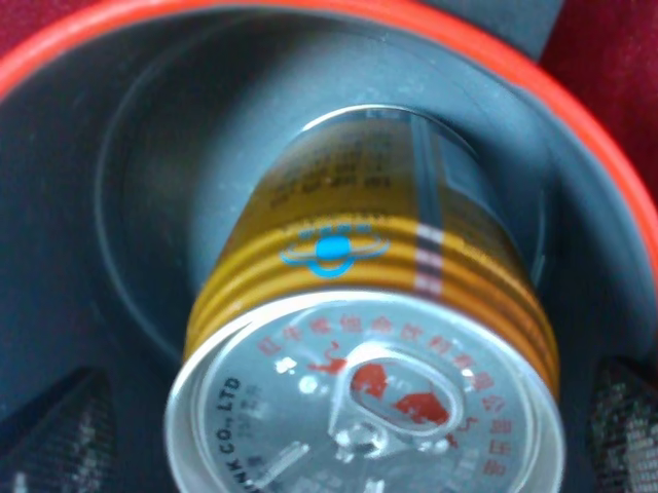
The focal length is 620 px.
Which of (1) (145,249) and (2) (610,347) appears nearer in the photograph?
(2) (610,347)

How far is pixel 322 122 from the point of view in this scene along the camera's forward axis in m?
0.162

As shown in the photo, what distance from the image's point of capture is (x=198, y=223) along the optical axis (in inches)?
7.29

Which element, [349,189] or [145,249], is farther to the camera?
[145,249]

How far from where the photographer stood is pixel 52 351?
162 millimetres

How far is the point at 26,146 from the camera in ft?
0.435

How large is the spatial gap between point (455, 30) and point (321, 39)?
7.4 cm

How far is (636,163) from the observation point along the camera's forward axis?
16.8 cm

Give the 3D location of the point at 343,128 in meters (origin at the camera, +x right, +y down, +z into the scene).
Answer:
(0.003, -0.027, 0.141)

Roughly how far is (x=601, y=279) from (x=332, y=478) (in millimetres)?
72

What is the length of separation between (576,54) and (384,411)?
0.358 feet

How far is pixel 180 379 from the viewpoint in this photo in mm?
95

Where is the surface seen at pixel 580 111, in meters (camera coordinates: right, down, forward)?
(0.037, -0.020, 0.094)

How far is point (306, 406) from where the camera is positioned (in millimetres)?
97

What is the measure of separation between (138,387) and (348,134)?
0.342 ft

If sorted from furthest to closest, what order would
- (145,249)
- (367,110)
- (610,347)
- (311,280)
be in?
(145,249) > (367,110) > (610,347) > (311,280)

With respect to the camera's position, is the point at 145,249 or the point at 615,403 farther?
the point at 145,249

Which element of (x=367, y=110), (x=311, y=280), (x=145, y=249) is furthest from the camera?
(x=145, y=249)

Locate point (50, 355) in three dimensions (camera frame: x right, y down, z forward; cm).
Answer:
(-7.1, 2.8, 16.1)

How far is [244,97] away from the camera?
16.8cm

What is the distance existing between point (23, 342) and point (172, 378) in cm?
5.7

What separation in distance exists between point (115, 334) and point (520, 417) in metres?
0.132

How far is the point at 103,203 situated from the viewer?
18.1 centimetres
